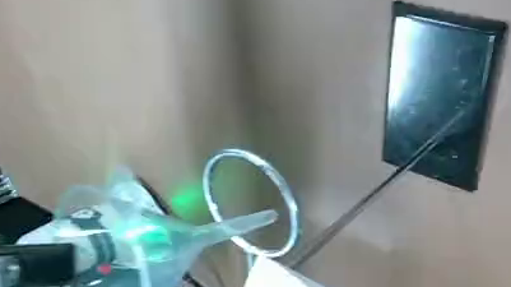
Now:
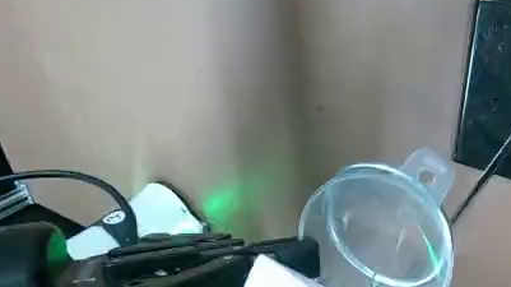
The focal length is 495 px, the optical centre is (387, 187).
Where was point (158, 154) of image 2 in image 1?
[128, 151]
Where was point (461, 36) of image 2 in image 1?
[384, 46]
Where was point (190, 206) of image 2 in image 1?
[159, 201]
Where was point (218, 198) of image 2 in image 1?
[183, 195]
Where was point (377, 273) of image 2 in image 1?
[252, 246]
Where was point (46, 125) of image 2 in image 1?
[28, 121]
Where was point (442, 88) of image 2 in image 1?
[371, 93]
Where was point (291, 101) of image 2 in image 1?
[243, 103]
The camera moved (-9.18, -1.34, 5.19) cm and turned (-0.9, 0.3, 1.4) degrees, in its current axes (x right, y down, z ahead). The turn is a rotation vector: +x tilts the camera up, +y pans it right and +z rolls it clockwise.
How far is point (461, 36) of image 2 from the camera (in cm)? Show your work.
Same point in image 1: (384, 46)
Lens distortion: small
Corrected for the turn = (384, 46) rotated by (0.9, -0.3, -1.4) degrees = (378, 38)
Disparity in x = 378 - 461 = -83 px
Pixels from centre = 378 - 387 = -9 px
Depth = (focal length * move right - pixels from centre * move ahead) / disparity = (495 * (-9.18) - (-9) * 5.19) / (-83) = (-4544.1 - (-46.71)) / (-83) = -4497.39 / (-83) = 54.2 cm
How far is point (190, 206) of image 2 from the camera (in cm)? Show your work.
Same point in image 1: (159, 201)
Lens distortion: small
Corrected for the turn = (159, 201) rotated by (0.9, -0.3, -1.4) degrees = (156, 199)
Disparity in x = 156 - 190 = -34 px
Pixels from centre = 156 - 387 = -231 px
Depth = (focal length * move right - pixels from centre * move ahead) / disparity = (495 * (-9.18) - (-231) * 5.19) / (-34) = (-4544.1 - (-1198.89)) / (-34) = -3345.21 / (-34) = 98.4 cm
